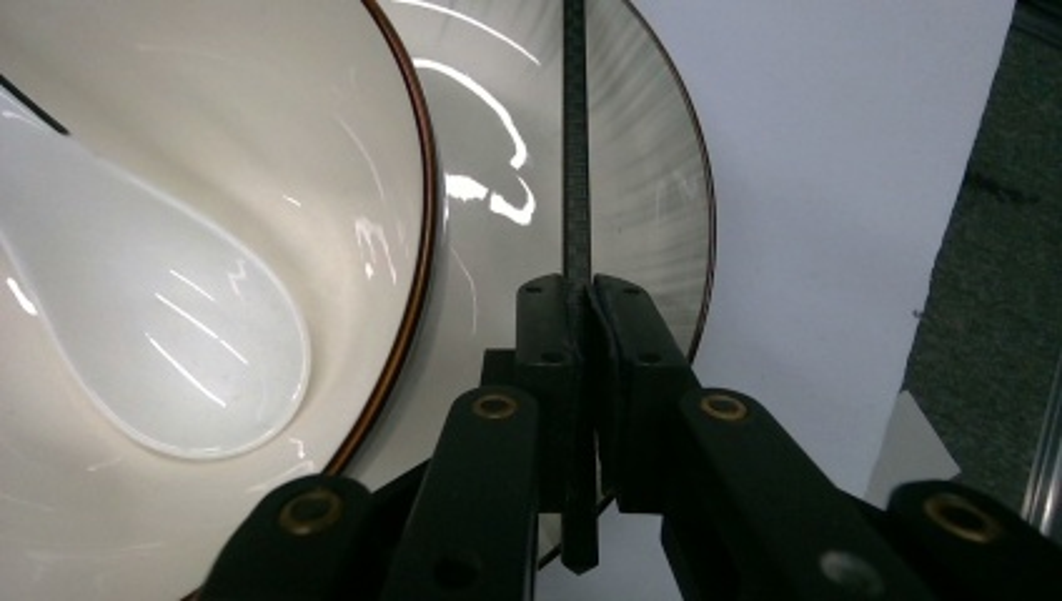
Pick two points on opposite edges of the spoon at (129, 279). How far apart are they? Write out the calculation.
Actual span ≈ 3.9 cm
Edges: (74, 367), (179, 202)
Span in pixels = sqrt((179 - 74)^2 + (367 - 202)^2) = 196 px
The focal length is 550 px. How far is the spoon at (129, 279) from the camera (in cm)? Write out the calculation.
Depth = focal length * actual span / span in pixels = 550 * 3.9 / 196 = 10.9 cm
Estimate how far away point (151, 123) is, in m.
0.11
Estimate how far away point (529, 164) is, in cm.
14.3
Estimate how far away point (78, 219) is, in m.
0.10
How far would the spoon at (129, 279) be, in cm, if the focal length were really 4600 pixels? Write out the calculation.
Depth = focal length * actual span / span in pixels = 4600 * 3.9 / 196 = 91.5 cm
